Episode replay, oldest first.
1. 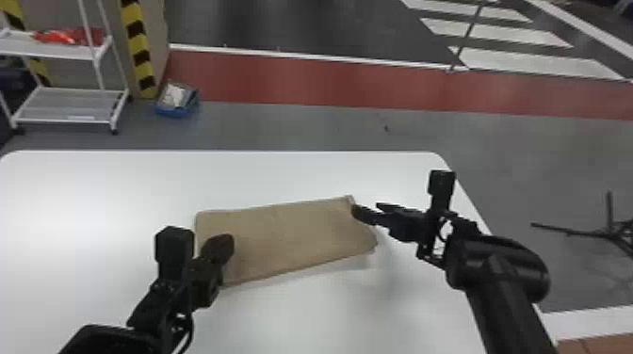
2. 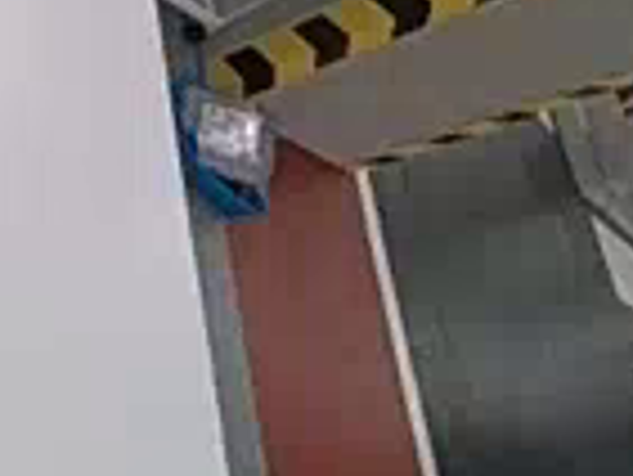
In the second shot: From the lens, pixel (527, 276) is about 4.72 m away.
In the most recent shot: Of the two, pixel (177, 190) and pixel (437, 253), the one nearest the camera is pixel (177, 190).
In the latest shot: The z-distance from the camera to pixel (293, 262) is 2.60 m.
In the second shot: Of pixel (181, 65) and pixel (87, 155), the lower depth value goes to pixel (87, 155).
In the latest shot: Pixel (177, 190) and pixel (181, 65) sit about 1.88 m from each other.
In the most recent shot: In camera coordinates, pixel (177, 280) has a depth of 0.41 m.
